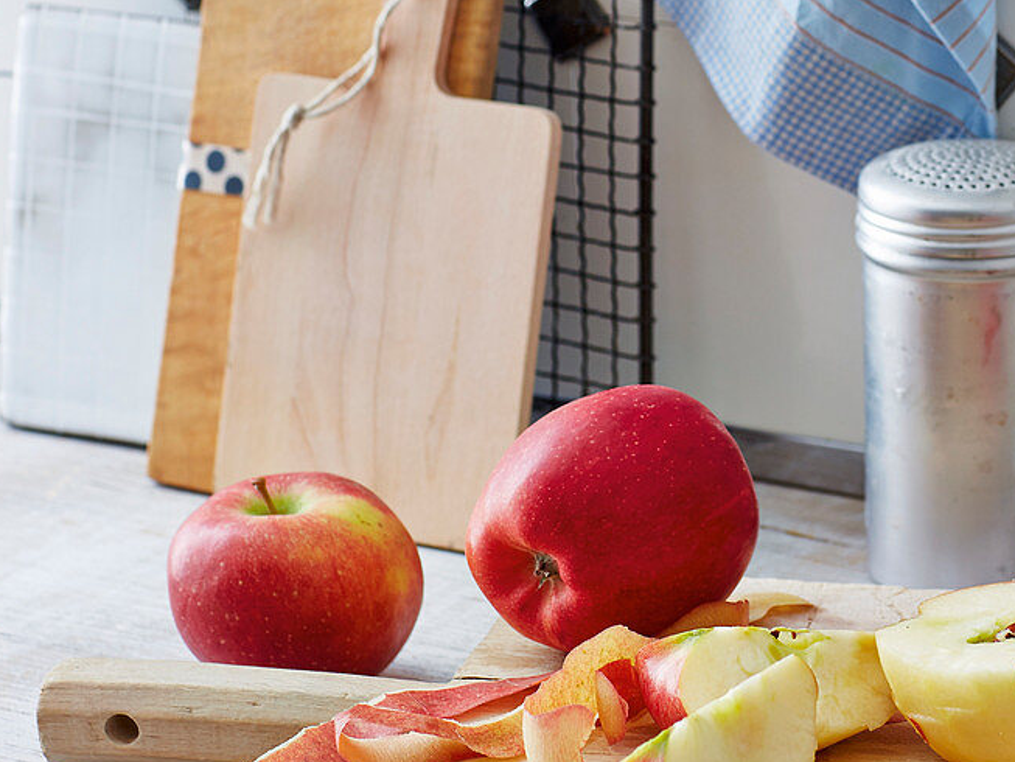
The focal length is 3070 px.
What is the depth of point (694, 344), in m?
1.103
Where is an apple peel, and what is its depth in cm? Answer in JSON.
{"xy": [398, 748], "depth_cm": 80.4}
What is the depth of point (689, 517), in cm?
84.2
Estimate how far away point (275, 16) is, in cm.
107.8
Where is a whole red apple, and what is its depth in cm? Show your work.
Pixel: (613, 517)
Opposite edges: (476, 582), (740, 454)
Apparent span = sqrt((740 - 476)^2 + (582 - 454)^2) = 293 px
Physical span: about 8.0 cm
Depth = focal length * physical span / apparent span = 3070 * 8.0 / 293 = 83.8 cm
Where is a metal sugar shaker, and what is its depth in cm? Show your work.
Pixel: (958, 360)
Opposite edges: (958, 585), (961, 140)
Apparent span = sqrt((961 - 958)^2 + (585 - 140)^2) = 445 px
Physical span: about 14.0 cm
Depth = focal length * physical span / apparent span = 3070 * 14.0 / 445 = 96.6 cm
